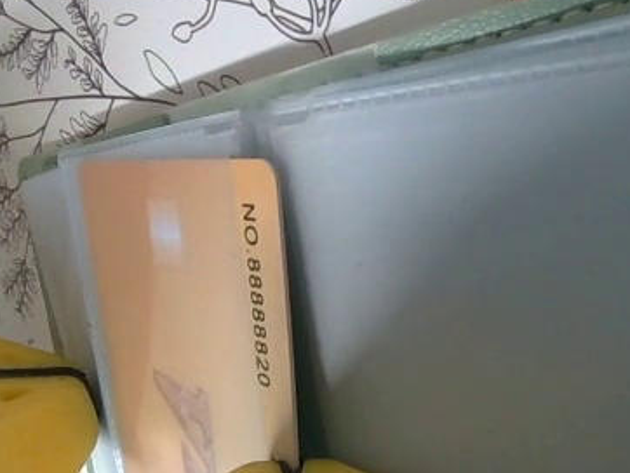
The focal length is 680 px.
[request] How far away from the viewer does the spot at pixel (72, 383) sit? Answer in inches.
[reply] Its depth is about 5.2 inches.
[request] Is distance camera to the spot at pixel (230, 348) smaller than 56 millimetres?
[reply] No
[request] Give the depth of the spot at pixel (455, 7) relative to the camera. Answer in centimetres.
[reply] Its depth is about 8.0 centimetres.
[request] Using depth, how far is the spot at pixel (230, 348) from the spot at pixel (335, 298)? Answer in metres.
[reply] ~0.020 metres
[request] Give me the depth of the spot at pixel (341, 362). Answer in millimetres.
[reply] Around 93 millimetres.
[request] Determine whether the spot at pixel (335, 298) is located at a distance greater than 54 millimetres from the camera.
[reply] Yes
